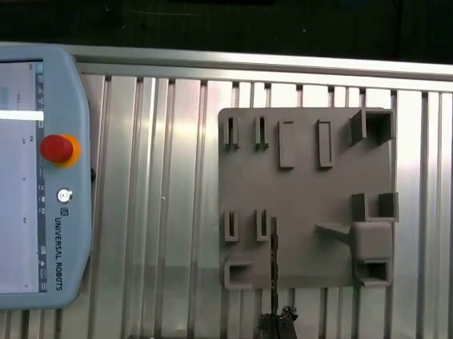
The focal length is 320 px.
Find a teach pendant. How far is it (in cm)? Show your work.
Pixel: (33, 176)
Edges: (46, 45), (46, 308)
Size in the image = 308 - 45 = 263 px
True size ≈ 29.1 cm
Depth = focal length × true size / size in the image = 320 × 29.1 / 263 = 35.4 cm
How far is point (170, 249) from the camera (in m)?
0.38
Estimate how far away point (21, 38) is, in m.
1.18
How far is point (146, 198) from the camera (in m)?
0.38
